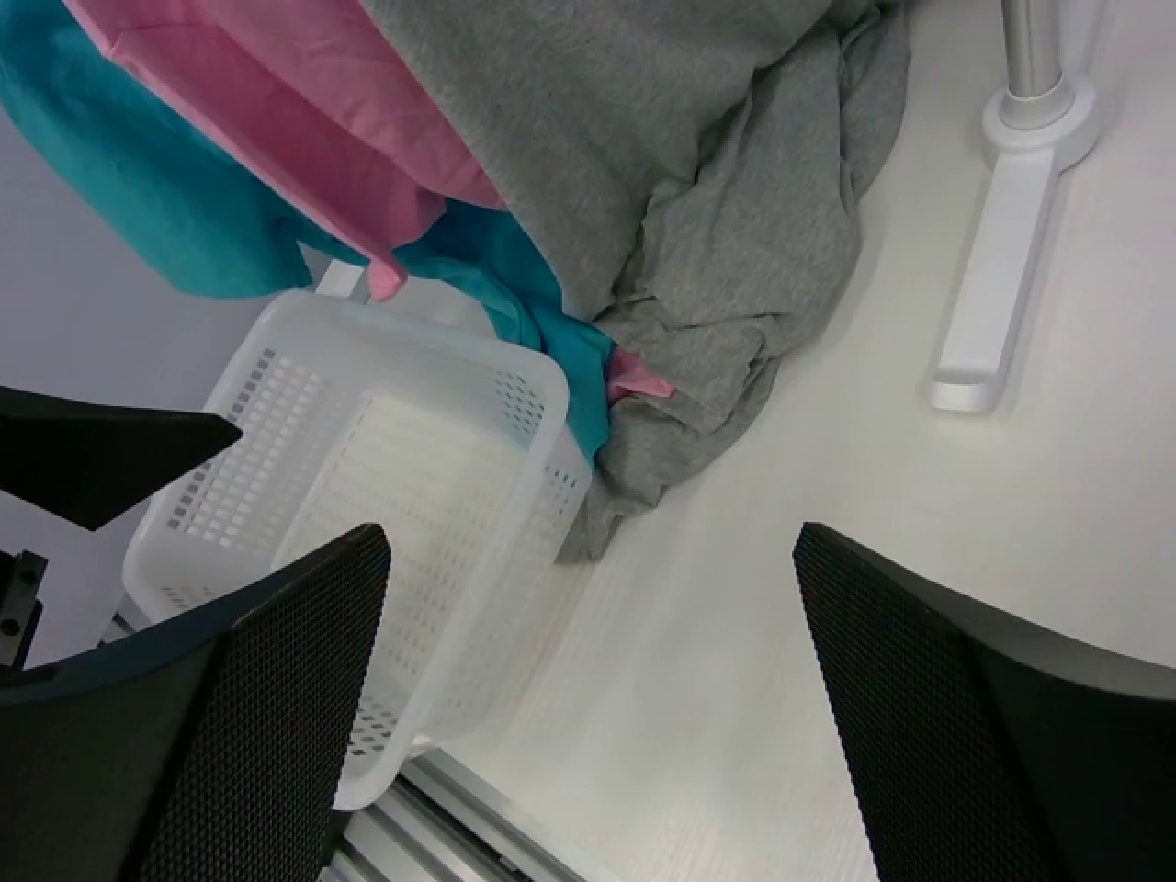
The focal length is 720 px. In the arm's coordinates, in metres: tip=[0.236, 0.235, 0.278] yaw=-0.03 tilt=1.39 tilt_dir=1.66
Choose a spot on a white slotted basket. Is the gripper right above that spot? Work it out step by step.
White slotted basket: at (423, 460)
Going straight down, the gripper lands at: (870, 704)
Offset right in the picture ≈ -0.303 m
Offset up in the picture ≈ 0.205 m
Picture right, in the arm's axes = (cos(yaw), sin(yaw)) = (cos(-0.03), sin(-0.03)) = (1.000, -0.030)
Picture up, in the arm's axes = (-sin(yaw), cos(yaw)) = (0.030, 1.000)
Move = offset right * picture right + offset up * picture up = -0.303 * (1.000, -0.030) + 0.205 * (0.030, 1.000) = (-0.297, 0.214) m
Target = tip + move = (0.236, 0.235) + (-0.297, 0.214) = (-0.061, 0.449) m
Length of the move = sqrt((-0.297)^2 + 0.214^2) = 0.366 m
Lined up (within 0.02 m)? 0.366 >= 0.02, so no
